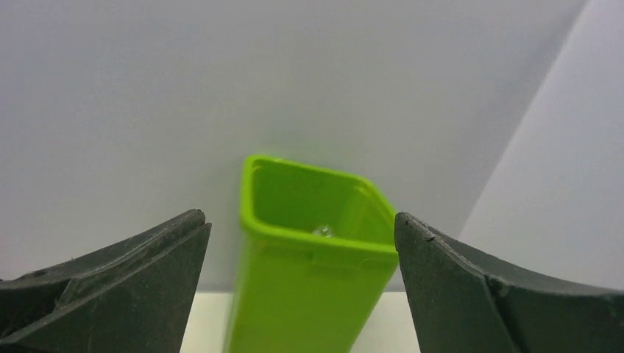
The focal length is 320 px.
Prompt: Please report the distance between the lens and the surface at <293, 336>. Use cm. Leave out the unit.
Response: 55.7

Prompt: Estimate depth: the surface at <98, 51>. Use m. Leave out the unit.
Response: 0.518

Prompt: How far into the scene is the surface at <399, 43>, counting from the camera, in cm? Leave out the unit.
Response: 65.6

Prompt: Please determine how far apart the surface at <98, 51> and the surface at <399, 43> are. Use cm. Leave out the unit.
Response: 55.7

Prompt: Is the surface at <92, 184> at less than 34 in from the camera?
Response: Yes.

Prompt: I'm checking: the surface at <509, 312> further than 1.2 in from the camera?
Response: Yes.

